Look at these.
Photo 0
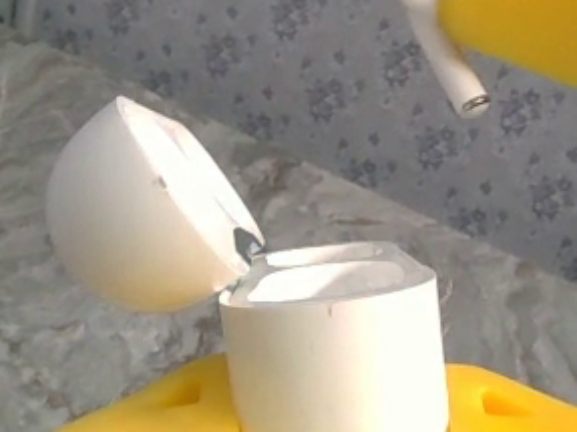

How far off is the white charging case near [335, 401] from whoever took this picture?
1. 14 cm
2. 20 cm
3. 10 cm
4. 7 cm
4.
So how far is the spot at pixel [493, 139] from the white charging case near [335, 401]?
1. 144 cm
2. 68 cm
2.
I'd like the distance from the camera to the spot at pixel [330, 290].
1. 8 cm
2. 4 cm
1.
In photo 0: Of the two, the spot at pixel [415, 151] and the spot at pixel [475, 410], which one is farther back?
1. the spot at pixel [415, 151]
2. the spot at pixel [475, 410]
1.
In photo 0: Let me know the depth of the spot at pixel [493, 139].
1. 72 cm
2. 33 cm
1.
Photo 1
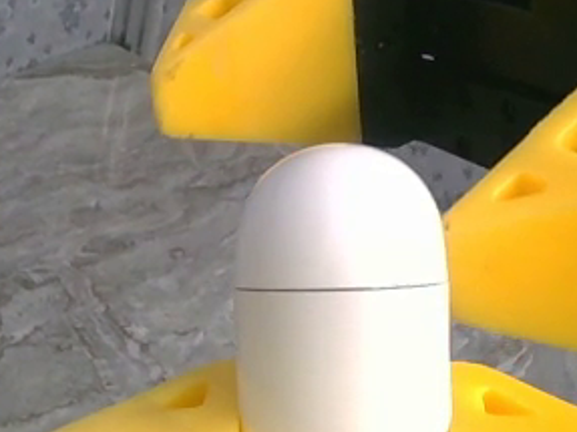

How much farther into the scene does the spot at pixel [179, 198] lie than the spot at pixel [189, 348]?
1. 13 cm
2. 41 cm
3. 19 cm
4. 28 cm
1.
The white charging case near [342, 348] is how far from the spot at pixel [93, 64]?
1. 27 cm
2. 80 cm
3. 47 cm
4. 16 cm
2.
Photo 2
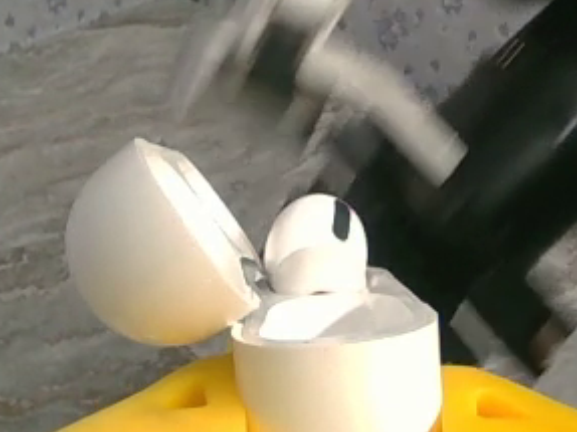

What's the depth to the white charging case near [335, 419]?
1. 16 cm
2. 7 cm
2.
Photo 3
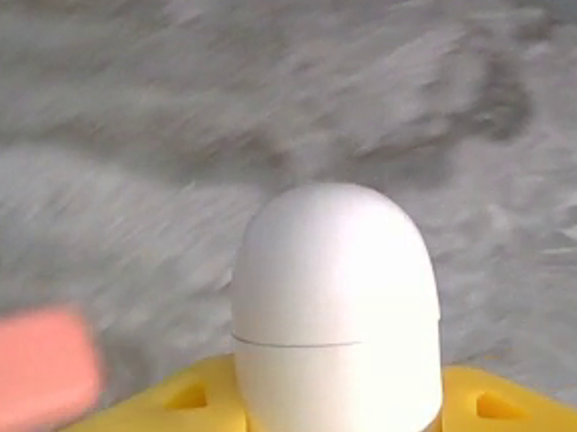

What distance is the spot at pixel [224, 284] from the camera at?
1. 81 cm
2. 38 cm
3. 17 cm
2.
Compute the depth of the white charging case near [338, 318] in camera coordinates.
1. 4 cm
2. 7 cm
2.
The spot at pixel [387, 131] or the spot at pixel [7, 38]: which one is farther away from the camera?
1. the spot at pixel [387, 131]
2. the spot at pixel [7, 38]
1.
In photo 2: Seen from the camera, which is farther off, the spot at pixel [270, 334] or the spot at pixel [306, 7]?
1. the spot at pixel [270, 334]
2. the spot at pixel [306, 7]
2.
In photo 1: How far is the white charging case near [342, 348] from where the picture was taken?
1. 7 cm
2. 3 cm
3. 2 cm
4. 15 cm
1.
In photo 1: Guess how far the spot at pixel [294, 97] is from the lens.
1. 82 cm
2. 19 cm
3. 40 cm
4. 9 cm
2.
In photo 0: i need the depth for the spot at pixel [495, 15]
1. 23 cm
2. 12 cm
2.
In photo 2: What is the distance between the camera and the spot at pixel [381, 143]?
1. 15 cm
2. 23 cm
2.
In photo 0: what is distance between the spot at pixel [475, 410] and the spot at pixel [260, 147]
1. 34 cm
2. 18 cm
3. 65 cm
3.
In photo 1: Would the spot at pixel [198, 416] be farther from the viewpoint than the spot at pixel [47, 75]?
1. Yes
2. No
2.
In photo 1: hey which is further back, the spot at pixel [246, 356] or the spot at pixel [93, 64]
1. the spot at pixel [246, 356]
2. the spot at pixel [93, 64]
2.
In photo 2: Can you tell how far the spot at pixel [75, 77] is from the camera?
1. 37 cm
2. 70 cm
2.
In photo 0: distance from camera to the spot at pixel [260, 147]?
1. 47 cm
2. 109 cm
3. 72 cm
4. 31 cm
3.
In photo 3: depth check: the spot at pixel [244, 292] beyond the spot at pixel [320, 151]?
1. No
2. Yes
1.
